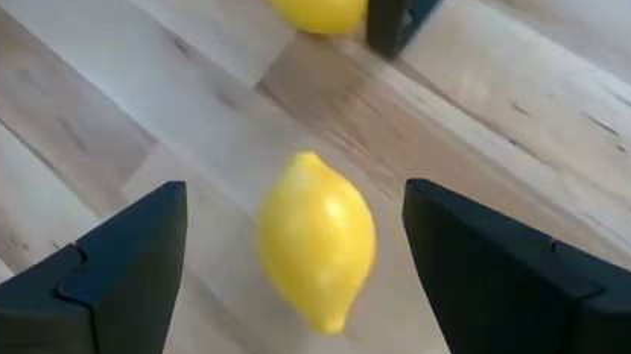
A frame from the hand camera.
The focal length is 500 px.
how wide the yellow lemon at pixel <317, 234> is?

About 4.5 centimeters

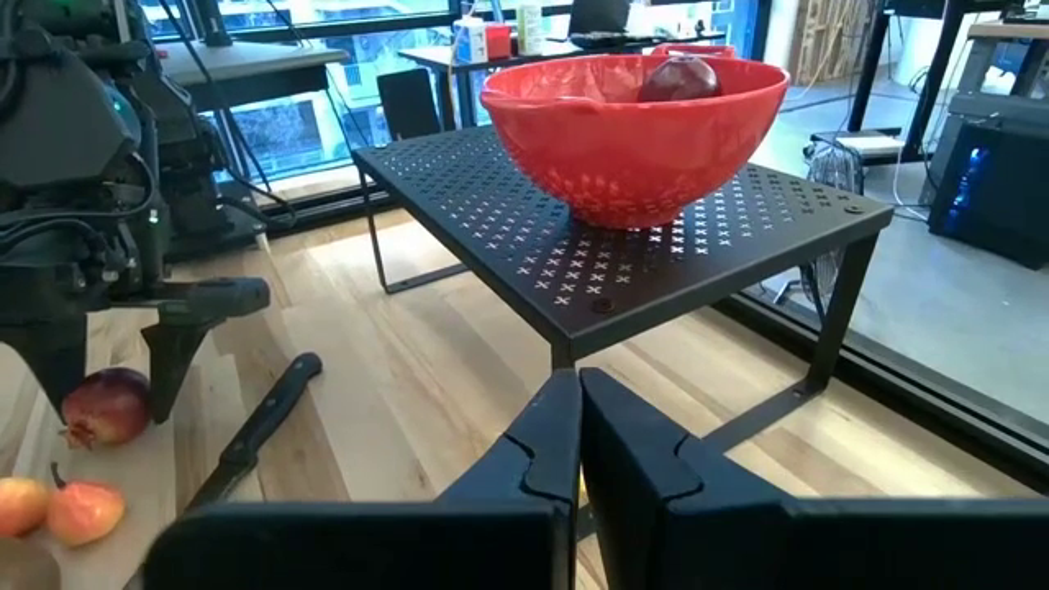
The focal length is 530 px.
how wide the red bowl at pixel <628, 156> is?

About 11.6 centimeters

